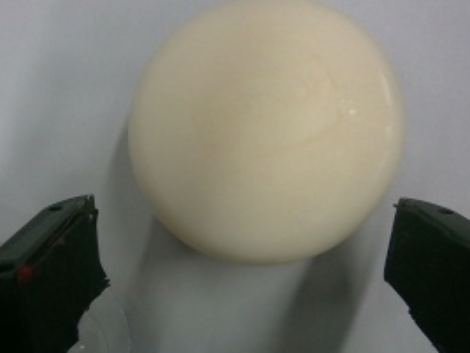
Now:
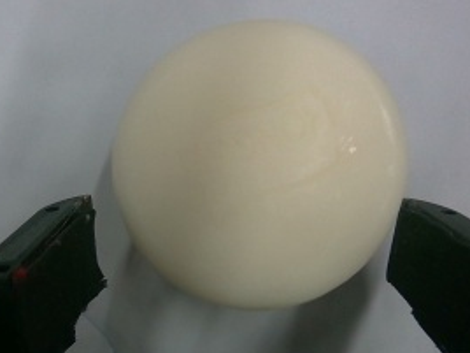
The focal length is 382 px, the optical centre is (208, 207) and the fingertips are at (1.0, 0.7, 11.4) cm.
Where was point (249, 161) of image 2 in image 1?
[257, 121]
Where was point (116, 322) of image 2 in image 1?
[128, 290]
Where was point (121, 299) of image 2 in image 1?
[134, 267]
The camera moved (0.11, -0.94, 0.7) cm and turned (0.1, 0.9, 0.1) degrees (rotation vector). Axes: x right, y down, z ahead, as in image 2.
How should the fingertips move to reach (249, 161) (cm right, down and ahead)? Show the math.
Same point in image 1: (257, 121)
Lens distortion: small
Without the rotation = (257, 121) rotated by (-0.1, -0.9, -0.1) degrees = (251, 122)
Parallax in y = 122 − 161 = -39 px
Pixels from centre = 122 − 207 = -85 px
Depth = (focal length × move down − pixels from centre × move ahead) ÷ parallax = (382 × (-0.94) − (-85) × 0.7) ÷ (-39) = (-359.08 − (-59.5)) ÷ (-39) = -299.58 ÷ (-39) = 7.7 cm
Right of the camera = (x − centre x) × depth ÷ focal length = (249 − 208) × 7.7 ÷ 382 = 0.8 cm
Down from the camera = (y − centre y) × depth ÷ focal length = (161 − 207) × 7.7 ÷ 382 = -0.9 cm
From the fingertips = (right, down, depth) − fingertips = (0.8, -0.9, 7.7) − (1.0, 0.7, 11.4) = (-0.2, -1.6, -3.7) cm
Between the fingers? no
